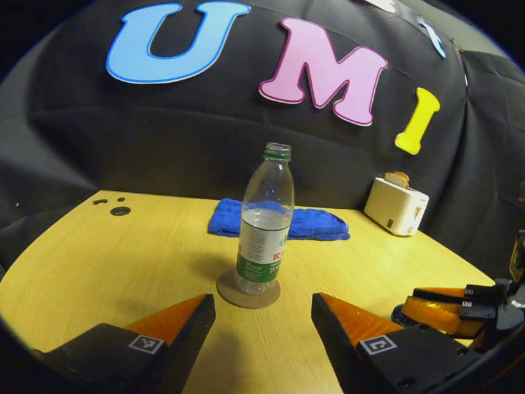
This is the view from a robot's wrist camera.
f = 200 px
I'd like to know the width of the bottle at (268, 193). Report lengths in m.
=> 0.049 m
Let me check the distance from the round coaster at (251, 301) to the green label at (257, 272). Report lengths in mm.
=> 58 mm
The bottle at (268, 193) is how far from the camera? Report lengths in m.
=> 0.188 m
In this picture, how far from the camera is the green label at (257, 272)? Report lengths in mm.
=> 216 mm
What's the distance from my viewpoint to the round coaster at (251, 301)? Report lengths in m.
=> 0.235 m
